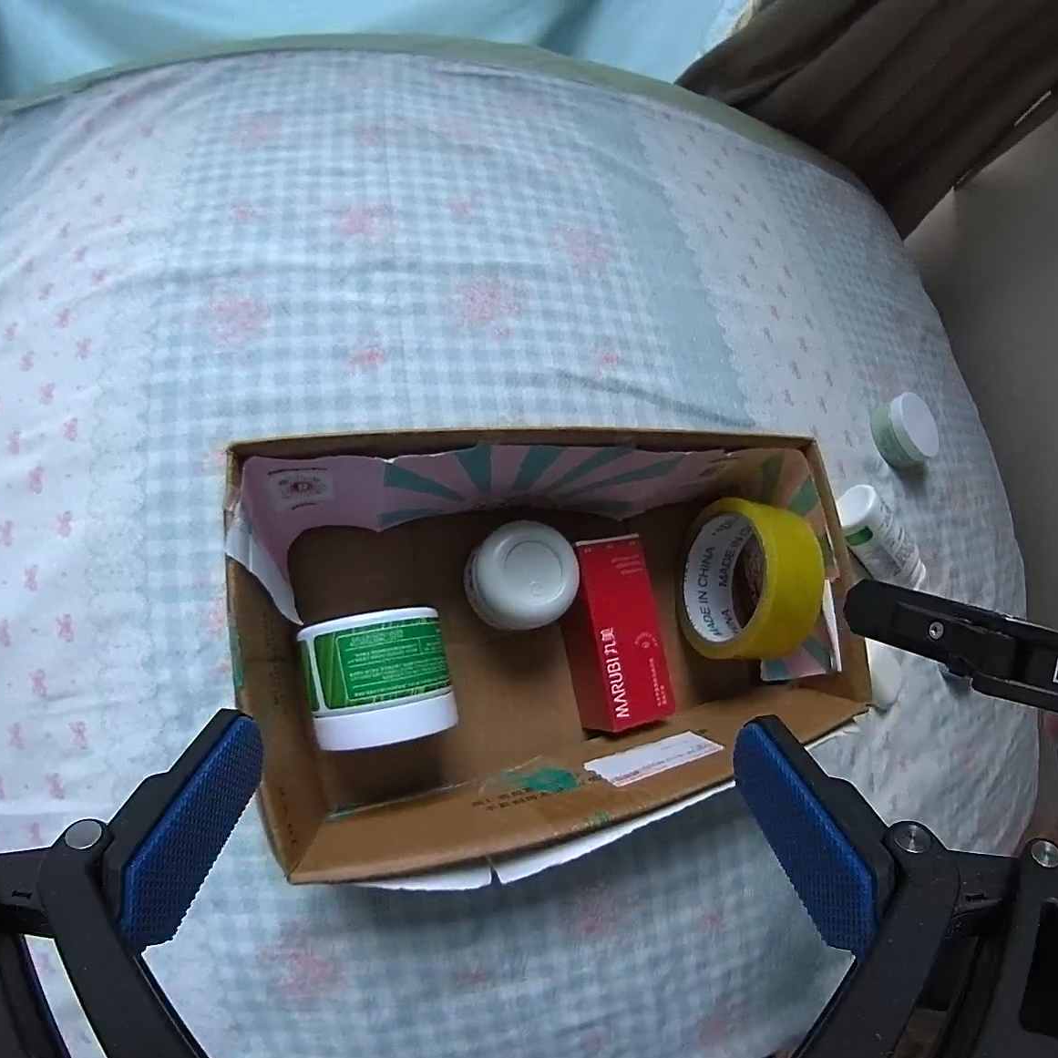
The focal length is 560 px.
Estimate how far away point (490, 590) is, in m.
0.27
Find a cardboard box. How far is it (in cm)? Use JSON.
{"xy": [502, 783], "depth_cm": 26.2}
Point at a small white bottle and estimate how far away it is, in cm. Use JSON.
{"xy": [877, 537], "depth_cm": 37.3}
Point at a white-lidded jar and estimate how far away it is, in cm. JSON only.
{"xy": [523, 573], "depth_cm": 27.8}
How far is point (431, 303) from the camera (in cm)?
34.4
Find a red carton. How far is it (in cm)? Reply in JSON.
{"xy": [614, 643], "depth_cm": 29.0}
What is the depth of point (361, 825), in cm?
23.1
